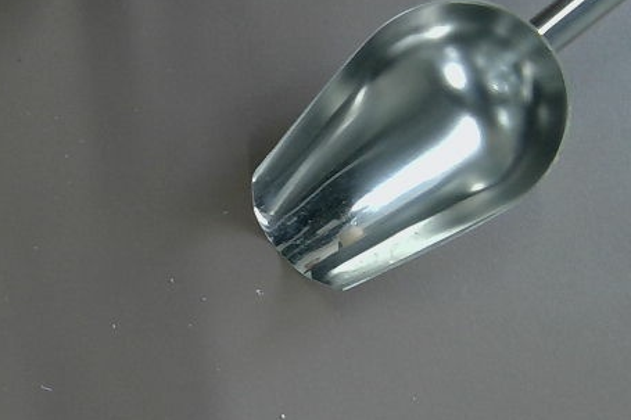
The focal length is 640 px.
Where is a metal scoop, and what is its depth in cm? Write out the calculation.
Pixel: (412, 139)
Edge pixels: (435, 2), (528, 189)
Size in the image = sqrt((528 - 435)**2 + (189 - 2)**2) = 209 px
True size ~ 9.0 cm
Depth = focal length * true size / size in the image = 640 * 9.0 / 209 = 27.6 cm
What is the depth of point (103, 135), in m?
0.327
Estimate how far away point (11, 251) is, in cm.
32.9
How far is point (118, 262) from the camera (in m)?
0.326
